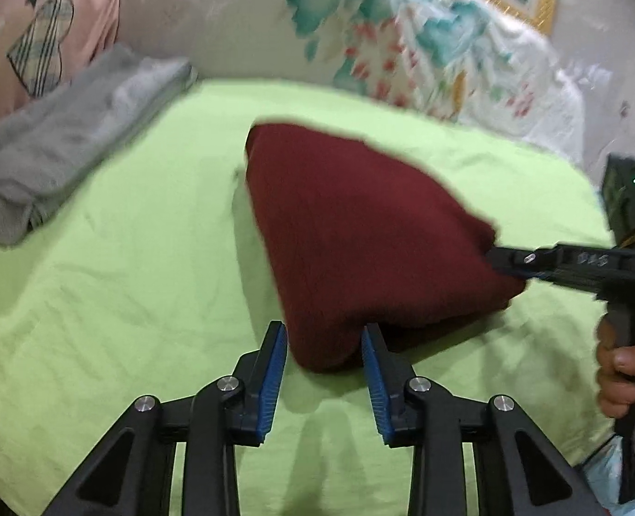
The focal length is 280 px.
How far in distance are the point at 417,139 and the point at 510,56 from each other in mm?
492

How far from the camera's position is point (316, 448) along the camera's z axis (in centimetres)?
14.0

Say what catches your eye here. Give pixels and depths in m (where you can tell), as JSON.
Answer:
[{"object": "floral pillow", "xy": [376, 39], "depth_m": 0.479}, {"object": "folded grey garment", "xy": [67, 141]}, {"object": "light green bed sheet", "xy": [122, 293], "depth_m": 0.182}, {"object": "folded dark red knit sweater", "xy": [357, 233], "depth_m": 0.180}, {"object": "plaid heart", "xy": [39, 62]}]

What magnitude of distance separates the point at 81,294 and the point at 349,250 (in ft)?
0.69

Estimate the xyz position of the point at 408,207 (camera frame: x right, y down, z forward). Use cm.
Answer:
(7.1, -3.9, 21.4)

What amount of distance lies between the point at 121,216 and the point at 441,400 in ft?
1.01

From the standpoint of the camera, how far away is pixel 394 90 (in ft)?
1.87

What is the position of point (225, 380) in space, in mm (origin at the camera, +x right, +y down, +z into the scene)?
(-28, 37, 78)

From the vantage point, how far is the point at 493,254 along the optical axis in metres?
0.21

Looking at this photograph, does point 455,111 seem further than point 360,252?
Yes

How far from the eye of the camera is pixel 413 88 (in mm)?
560

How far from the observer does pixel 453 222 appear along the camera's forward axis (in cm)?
24.1

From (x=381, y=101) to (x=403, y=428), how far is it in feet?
2.24

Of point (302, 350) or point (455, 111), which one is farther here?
point (455, 111)

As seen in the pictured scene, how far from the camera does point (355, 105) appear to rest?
0.54 metres

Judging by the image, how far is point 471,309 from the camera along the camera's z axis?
18.9 cm

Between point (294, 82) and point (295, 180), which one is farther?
point (294, 82)

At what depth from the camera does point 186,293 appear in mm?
199
